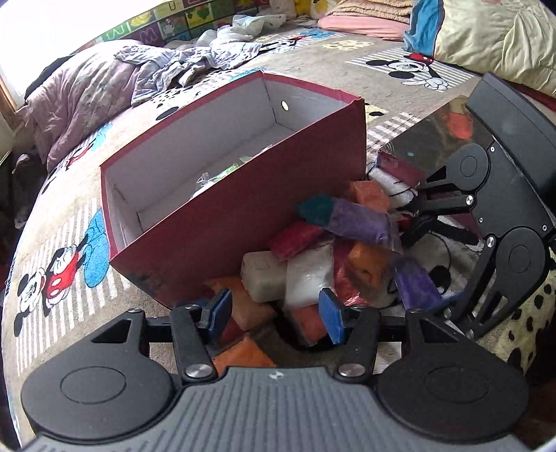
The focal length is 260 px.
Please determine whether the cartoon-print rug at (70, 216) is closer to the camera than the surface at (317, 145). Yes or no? no
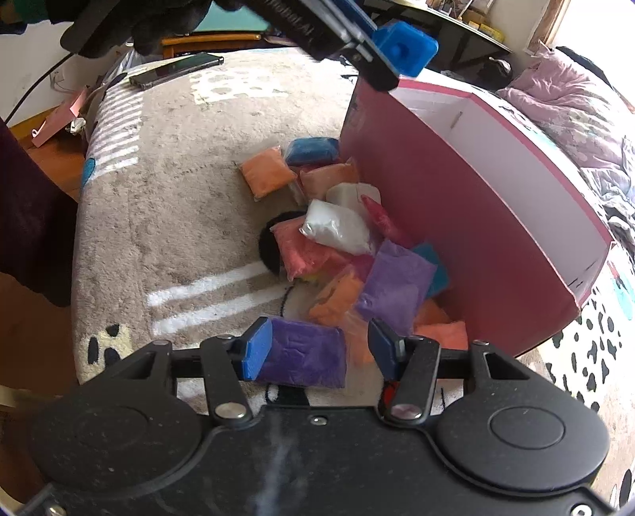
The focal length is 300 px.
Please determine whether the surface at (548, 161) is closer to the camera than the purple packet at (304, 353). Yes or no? no
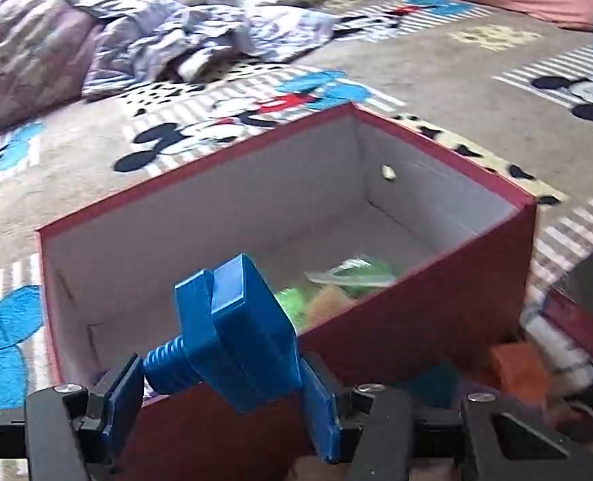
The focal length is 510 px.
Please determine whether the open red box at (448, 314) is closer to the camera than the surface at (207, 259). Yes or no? yes
